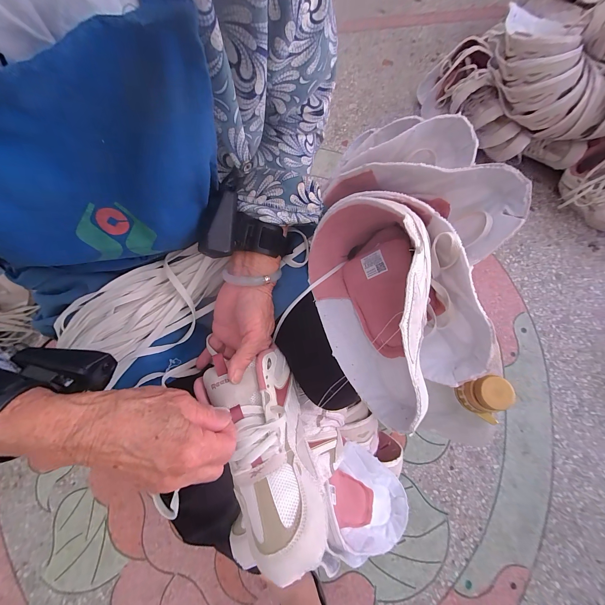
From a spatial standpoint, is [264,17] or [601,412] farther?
[601,412]

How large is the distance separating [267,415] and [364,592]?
581mm

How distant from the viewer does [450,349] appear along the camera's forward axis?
0.296 m

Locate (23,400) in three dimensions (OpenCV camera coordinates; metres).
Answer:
(-0.180, 0.063, 0.171)

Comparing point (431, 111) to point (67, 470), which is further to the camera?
point (431, 111)

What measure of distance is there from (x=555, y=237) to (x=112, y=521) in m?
1.341

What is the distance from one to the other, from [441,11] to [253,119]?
1.449 meters

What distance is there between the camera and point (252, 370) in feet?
0.963

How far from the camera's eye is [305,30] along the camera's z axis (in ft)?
0.688

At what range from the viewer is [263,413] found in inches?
10.85

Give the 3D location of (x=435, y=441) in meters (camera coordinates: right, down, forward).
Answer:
(0.310, 0.324, 0.617)

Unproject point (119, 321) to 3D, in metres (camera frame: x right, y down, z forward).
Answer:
(-0.212, 0.022, 0.307)

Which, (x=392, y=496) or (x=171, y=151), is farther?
(x=392, y=496)

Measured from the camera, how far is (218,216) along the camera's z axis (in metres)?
0.271

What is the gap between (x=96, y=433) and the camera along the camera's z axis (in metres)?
0.176

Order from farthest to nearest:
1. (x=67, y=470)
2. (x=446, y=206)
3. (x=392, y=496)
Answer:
1. (x=67, y=470)
2. (x=392, y=496)
3. (x=446, y=206)

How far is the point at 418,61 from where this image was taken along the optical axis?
3.141ft

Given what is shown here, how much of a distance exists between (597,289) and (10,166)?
1118mm

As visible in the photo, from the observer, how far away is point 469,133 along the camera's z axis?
29.3cm

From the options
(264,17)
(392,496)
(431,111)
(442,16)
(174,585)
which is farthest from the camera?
(442,16)

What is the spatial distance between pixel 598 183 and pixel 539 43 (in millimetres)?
370

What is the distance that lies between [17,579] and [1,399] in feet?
2.578

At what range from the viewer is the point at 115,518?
589mm
